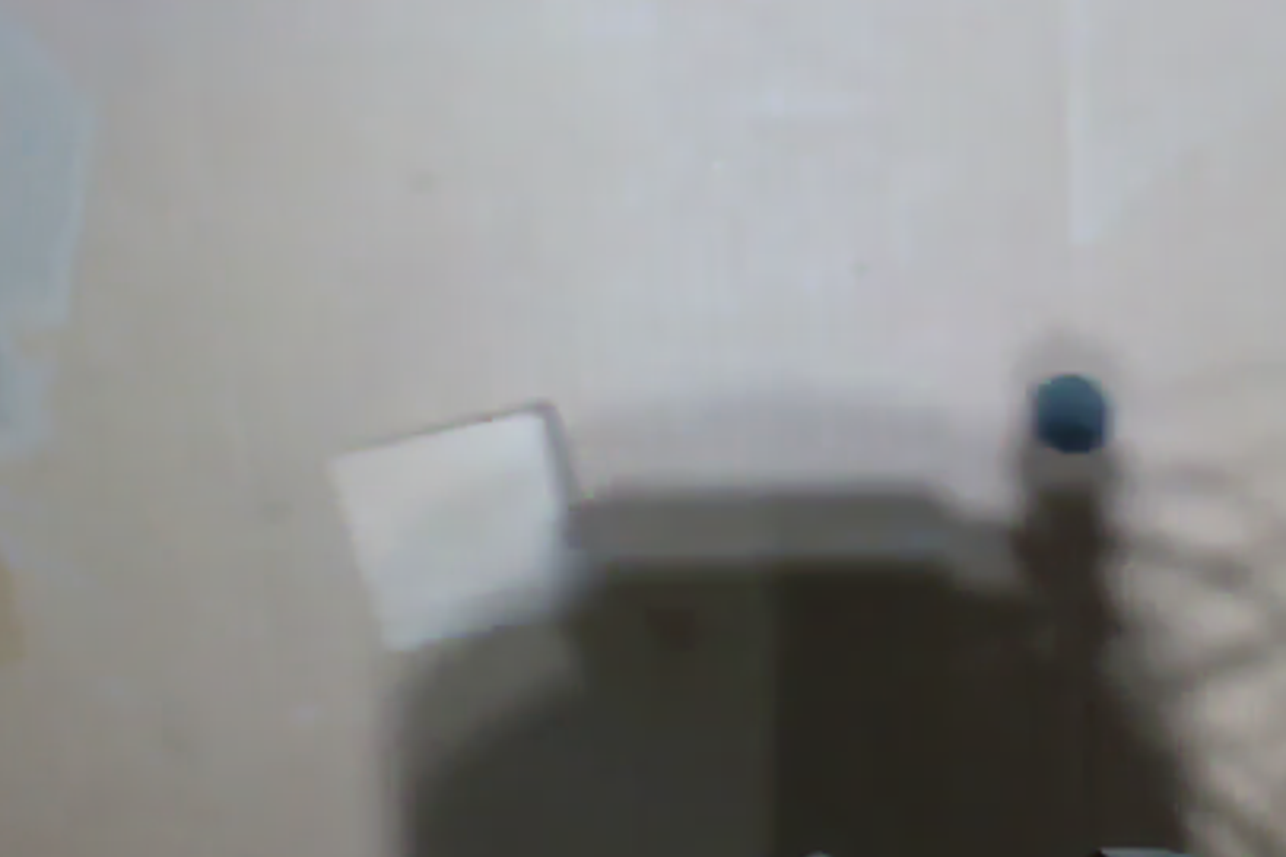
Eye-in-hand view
Wider than 30 mm? I mean the block. Yes or no? Answer: yes
what depth is the block at
I need it in mm. Answer in a sentence. Answer: The z-distance from the camera to the block is 336 mm.
